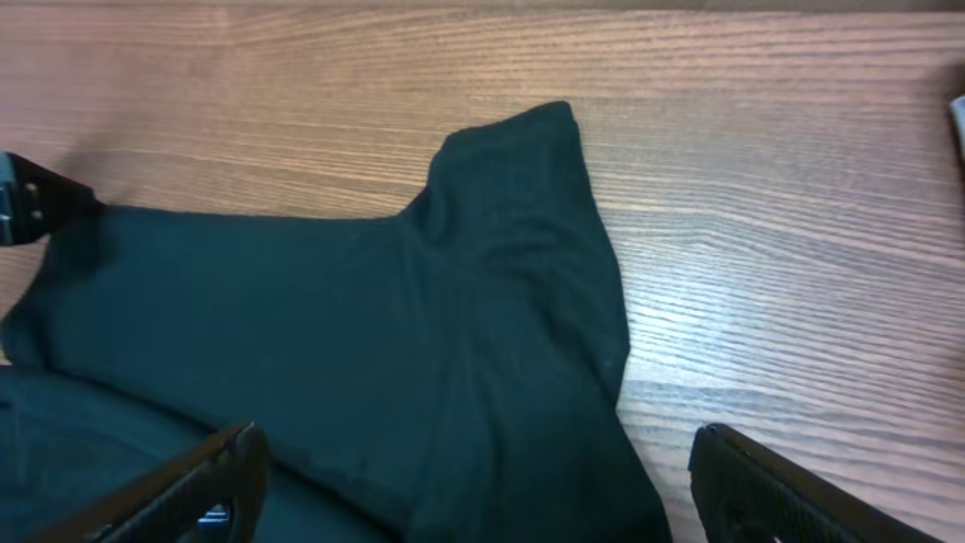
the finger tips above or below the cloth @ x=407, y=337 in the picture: Below
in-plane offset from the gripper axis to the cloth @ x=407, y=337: Left 51mm, down 114mm
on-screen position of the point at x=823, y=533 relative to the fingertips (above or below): Below
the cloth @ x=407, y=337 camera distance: 342mm
